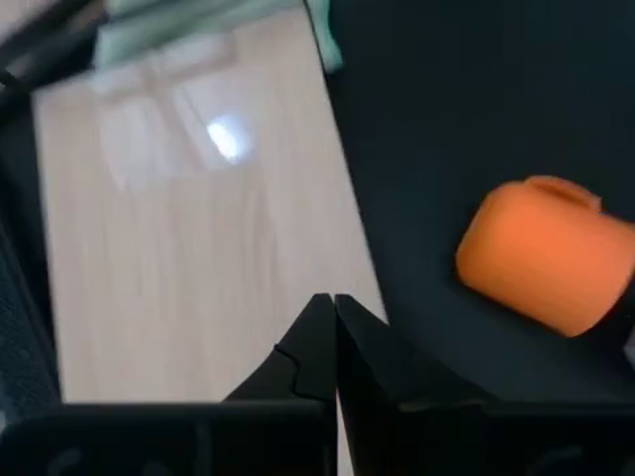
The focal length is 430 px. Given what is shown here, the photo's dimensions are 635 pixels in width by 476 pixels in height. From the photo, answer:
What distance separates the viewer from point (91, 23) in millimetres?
443

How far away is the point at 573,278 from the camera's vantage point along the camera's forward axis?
27.1 centimetres

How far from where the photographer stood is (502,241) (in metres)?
0.285

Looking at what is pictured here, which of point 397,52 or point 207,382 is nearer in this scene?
point 207,382

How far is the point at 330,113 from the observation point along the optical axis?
249 mm

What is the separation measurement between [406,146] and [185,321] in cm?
24.9

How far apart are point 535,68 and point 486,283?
0.674 feet

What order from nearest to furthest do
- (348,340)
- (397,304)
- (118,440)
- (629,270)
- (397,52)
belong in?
1. (118,440)
2. (348,340)
3. (629,270)
4. (397,304)
5. (397,52)

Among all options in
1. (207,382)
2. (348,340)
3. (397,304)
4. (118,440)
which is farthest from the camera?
(397,304)

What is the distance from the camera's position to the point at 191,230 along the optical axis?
251 mm

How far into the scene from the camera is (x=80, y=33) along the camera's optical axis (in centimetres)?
43.9

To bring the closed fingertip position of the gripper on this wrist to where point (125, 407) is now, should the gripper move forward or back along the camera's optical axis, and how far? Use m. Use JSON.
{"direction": "back", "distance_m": 0.075}

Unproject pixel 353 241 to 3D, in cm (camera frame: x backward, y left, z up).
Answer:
(-23.3, -1.9, -0.2)

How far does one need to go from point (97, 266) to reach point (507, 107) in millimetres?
347

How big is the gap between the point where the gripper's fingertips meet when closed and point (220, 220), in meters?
0.155

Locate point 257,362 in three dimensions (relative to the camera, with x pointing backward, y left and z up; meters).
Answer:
(-0.231, 0.033, -0.068)

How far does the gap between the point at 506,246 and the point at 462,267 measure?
0.042 m

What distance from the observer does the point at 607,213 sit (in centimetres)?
34.7

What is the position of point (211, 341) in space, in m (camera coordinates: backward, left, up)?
(-0.237, 0.060, -0.058)

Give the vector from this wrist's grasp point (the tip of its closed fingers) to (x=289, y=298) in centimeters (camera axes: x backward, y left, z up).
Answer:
(-12.4, 2.0, -1.3)

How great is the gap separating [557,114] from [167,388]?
36.7cm

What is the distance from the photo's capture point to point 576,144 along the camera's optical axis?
0.361m

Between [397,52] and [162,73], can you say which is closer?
[162,73]

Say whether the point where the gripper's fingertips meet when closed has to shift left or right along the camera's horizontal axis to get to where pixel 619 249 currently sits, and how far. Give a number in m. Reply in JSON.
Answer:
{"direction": "right", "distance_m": 0.178}

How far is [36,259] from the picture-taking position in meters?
0.431

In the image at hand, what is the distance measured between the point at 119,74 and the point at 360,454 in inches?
11.34

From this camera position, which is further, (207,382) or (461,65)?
(461,65)
